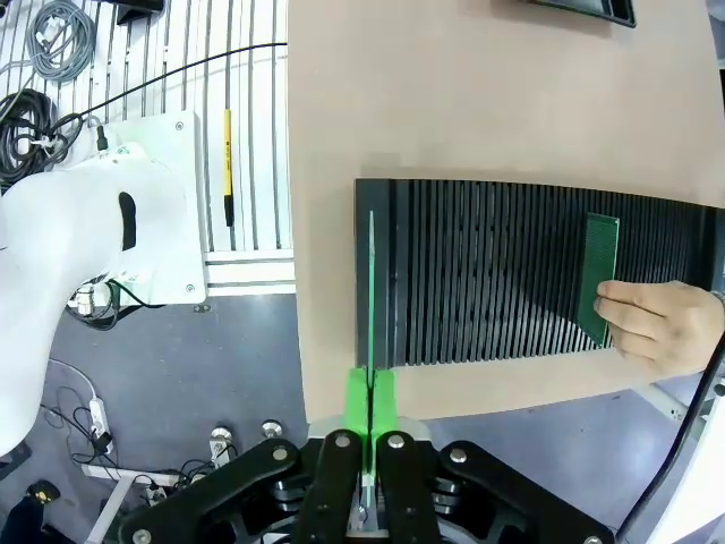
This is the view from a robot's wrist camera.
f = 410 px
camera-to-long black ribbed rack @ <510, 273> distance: 15.0 inches
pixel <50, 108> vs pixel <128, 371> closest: pixel <50, 108>
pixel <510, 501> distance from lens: 3.2 inches
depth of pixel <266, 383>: 54.1 inches
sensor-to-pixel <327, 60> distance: 13.3 inches
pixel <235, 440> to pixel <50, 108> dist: 51.8 inches
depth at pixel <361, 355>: 14.8 inches
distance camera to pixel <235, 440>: 55.9 inches
